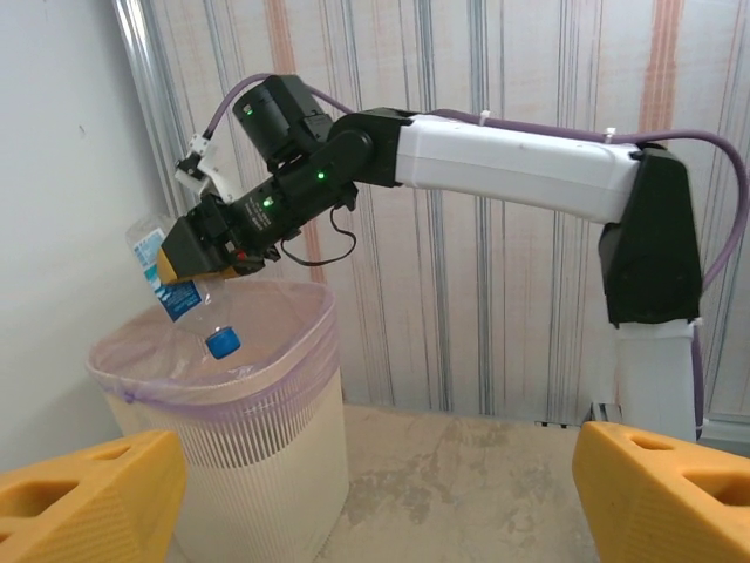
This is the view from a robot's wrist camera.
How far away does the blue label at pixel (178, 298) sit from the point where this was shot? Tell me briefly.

I'd say 45.1 cm.

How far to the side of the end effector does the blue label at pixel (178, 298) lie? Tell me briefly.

19.3 cm to the left, more or less.

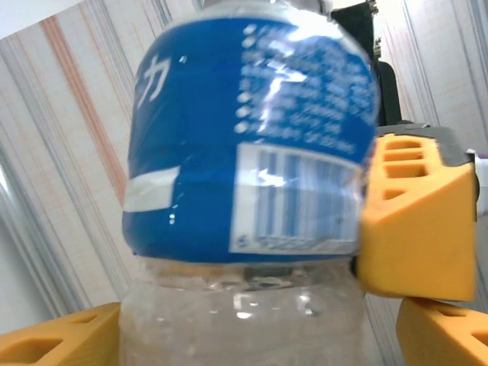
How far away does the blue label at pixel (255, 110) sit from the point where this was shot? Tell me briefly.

I'd say 5.8 cm.

